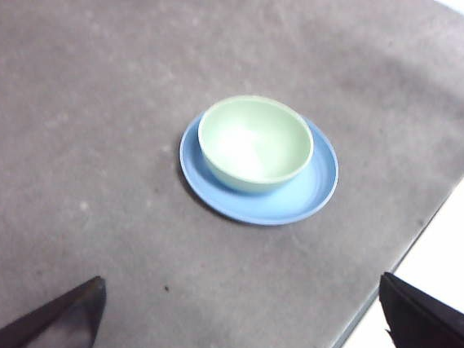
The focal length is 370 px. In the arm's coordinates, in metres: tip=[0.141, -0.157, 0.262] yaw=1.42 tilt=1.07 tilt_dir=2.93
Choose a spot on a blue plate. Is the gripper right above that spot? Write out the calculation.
Blue plate: pixel (306, 193)
Going straight down, the gripper lands: below the image
Gap right in the image ≈ 0.101 m
Gap up in the image ≈ 0.242 m
Image right, in the arm's axes = (cos(yaw), sin(yaw)) = (cos(1.42), sin(1.42)) = (0.150, 0.989)
Image up, in the arm's axes = (-sin(yaw), cos(yaw)) = (-0.989, 0.150)
Move = gap right × image right + gap up × image up = 0.101 × (0.150, 0.989) + 0.242 × (-0.989, 0.150) = (-0.224, 0.136) m
New position = tip + move = (0.141, -0.157) + (-0.224, 0.136) = (-0.083, -0.021) m
Distance to move = √((-0.224)² + 0.136²) = 0.262 m
Lined up (within 0.02 m)? 0.262 ≥ 0.02, so no
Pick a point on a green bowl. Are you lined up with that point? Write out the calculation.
Green bowl: pixel (257, 144)
Going straight down, the gripper lands: below the image
Gap right in the image ≈ 0.042 m
Gap up in the image ≈ 0.324 m
Image right, in the arm's axes = (cos(yaw), sin(yaw)) = (cos(1.42), sin(1.42)) = (0.150, 0.989)
Image up, in the arm's axes = (-sin(yaw), cos(yaw)) = (-0.989, 0.150)
Move = gap right × image right + gap up × image up = 0.042 × (0.150, 0.989) + 0.324 × (-0.989, 0.150) = (-0.314, 0.090) m
New position = tip + move = (0.141, -0.157) + (-0.314, 0.090) = (-0.173, -0.067) m
Distance to move = √((-0.314)² + 0.090²) = 0.327 m
Lined up (within 0.02 m)? 0.327 ≥ 0.02, so no
